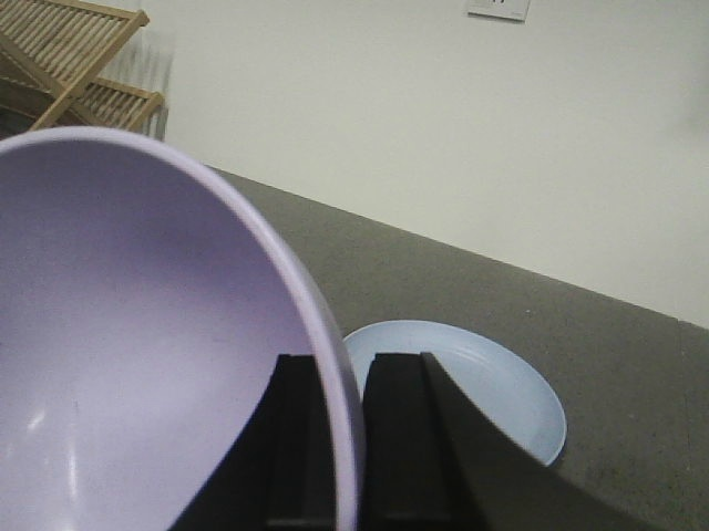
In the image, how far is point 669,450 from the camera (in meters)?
0.532

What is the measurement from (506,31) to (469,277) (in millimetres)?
362

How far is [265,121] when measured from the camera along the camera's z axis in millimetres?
1043

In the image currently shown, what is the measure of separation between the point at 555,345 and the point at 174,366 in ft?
2.004

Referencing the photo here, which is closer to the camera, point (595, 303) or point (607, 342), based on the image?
point (607, 342)

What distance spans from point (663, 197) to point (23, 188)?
32.14 inches

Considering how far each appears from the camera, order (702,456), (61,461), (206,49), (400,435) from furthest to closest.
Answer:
1. (206,49)
2. (702,456)
3. (61,461)
4. (400,435)

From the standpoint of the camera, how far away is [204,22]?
1.045m

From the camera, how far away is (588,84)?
77.0 centimetres

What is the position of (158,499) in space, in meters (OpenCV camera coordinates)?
(-0.051, 0.066, 0.146)

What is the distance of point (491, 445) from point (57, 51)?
1.229m

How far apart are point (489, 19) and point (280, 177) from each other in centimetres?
46.9

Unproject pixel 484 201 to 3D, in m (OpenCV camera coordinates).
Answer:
(0.212, -0.075, 0.888)

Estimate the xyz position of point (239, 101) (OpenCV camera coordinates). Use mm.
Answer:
(-218, -283, 1058)

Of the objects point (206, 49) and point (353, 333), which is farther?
point (206, 49)

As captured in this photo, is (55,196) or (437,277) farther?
(437,277)

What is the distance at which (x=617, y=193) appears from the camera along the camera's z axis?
31.18 inches

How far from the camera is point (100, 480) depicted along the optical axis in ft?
0.494

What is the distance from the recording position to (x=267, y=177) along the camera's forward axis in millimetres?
1081

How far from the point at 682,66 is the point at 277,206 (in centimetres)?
64.1

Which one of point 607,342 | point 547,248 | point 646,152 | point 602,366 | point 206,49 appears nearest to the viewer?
point 602,366

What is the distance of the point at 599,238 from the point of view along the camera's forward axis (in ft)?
2.696

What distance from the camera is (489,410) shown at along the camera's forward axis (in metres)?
0.532
